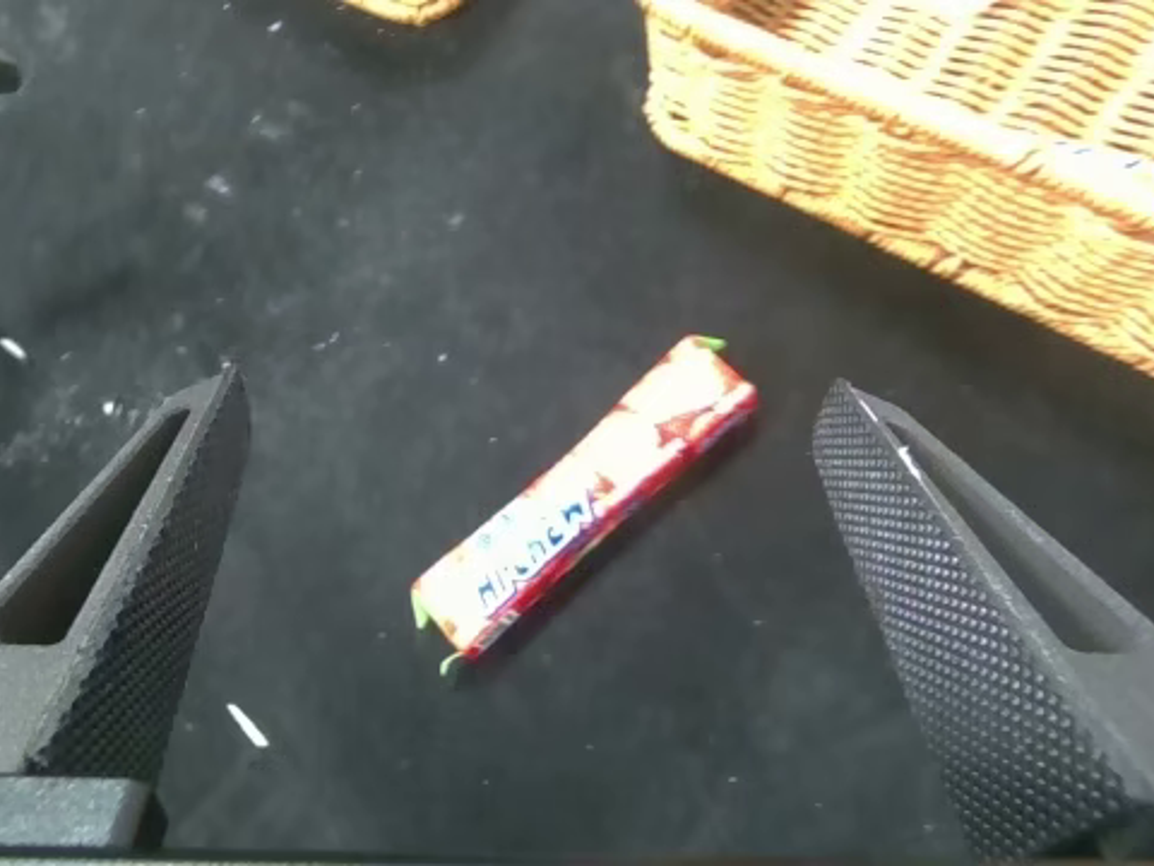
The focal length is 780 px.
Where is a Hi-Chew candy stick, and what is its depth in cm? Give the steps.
Pixel: (688, 400)
Endpoints: (438, 623), (728, 366)
Size in pixels = sqrt((728 - 438)^2 + (623 - 366)^2) = 387 px
True size: about 12.5 cm
Depth = focal length * true size / size in pixels = 780 * 12.5 / 387 = 25.2 cm
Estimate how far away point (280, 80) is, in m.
0.37
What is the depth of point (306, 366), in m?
0.32
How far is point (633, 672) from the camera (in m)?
0.25
